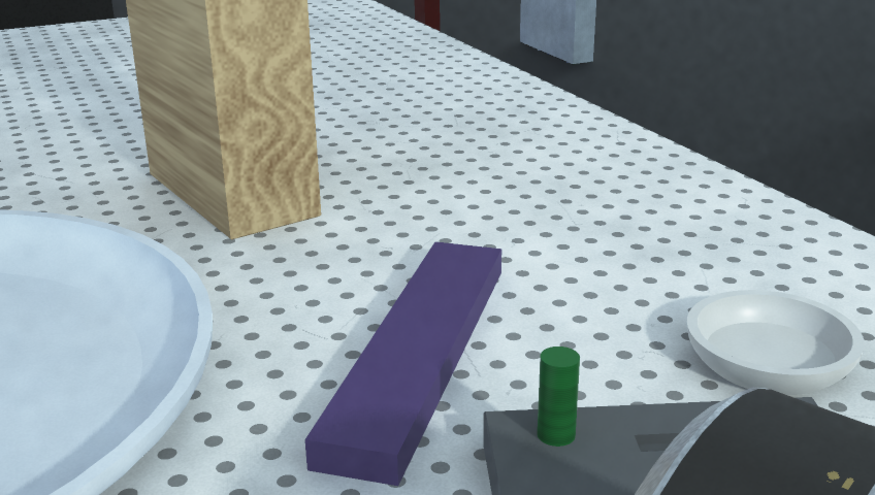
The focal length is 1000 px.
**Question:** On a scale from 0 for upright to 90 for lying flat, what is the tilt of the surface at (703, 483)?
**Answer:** 68 deg

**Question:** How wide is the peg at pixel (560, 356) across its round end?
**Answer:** 11 millimetres

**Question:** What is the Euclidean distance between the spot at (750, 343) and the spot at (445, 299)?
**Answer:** 105 millimetres

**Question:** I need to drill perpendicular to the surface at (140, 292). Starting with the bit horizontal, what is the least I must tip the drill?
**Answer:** 66 deg

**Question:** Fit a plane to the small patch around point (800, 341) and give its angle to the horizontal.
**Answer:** 0 deg

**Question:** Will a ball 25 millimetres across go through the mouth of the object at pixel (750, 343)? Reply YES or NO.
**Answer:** YES

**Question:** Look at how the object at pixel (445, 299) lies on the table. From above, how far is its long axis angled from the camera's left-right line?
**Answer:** 75 deg

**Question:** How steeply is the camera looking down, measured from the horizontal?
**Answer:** 25 deg

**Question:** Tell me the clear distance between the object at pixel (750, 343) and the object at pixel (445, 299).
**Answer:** 72 millimetres

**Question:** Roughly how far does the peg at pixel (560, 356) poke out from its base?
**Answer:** 25 millimetres

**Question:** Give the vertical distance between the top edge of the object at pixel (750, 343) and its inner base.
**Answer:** 9 millimetres

